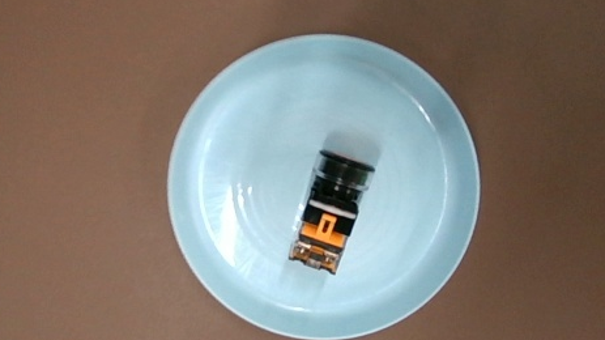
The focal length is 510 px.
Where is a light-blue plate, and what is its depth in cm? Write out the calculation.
Pixel: (299, 96)
Endpoints: (169, 187), (478, 187)
Span in the image = 478 - 169 = 309 px
Physical span ≈ 18.5 cm
Distance from the camera = focal length * physical span / span in the image = 510 * 18.5 / 309 = 30.5 cm
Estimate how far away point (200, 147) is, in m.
0.315
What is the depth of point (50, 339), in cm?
36.0
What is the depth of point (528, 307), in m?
0.319
